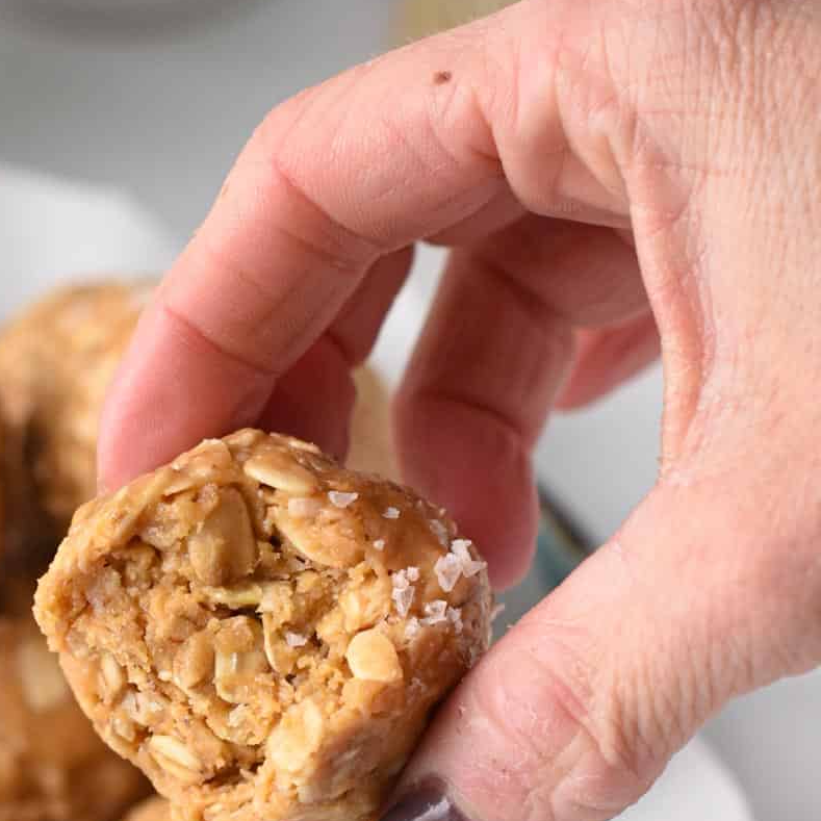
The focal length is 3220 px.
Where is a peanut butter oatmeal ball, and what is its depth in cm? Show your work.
Location: (265, 635)
Edges: (59, 553), (434, 707)
Size in the image = sqrt((434 - 59)^2 + (707 - 553)^2) = 405 px
Actual size ≈ 3.6 cm
Depth = focal length * actual size / size in the image = 3220 * 3.6 / 405 = 28.6 cm
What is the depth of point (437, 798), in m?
0.284
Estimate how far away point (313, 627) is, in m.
0.287
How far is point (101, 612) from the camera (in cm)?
28.7
